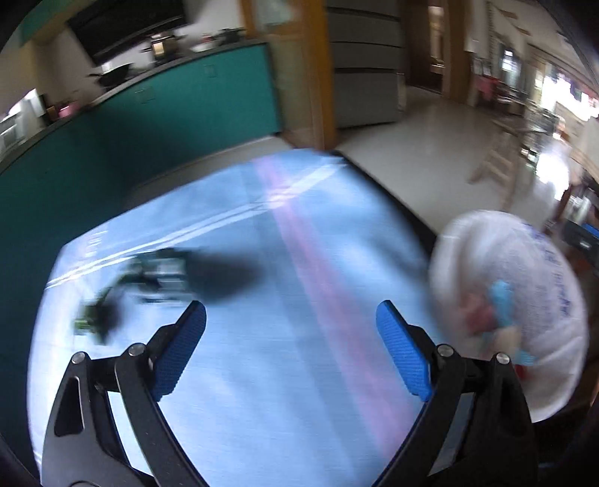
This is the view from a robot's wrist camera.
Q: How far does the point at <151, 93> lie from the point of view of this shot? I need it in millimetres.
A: 1051 millimetres.
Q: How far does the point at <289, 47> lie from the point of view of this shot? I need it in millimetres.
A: 905 millimetres.
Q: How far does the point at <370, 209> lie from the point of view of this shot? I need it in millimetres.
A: 219 millimetres.
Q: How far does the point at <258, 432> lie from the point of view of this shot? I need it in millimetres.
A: 112 millimetres.
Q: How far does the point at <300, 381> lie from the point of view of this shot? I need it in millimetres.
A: 136 millimetres.
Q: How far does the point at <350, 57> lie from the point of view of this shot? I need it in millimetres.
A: 1177 millimetres.
